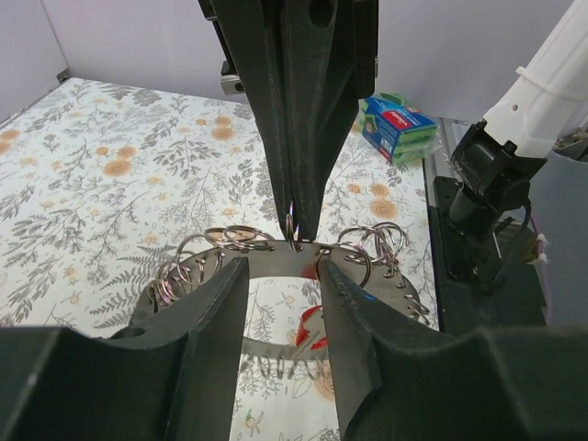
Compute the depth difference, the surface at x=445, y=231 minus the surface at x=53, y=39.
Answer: Approximately -23.0 cm
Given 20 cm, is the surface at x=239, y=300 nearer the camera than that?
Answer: Yes
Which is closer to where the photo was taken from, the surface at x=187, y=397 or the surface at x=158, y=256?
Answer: The surface at x=187, y=397
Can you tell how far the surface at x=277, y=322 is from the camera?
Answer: Approximately 38.7 cm
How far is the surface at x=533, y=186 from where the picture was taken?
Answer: Approximately 58.0 cm
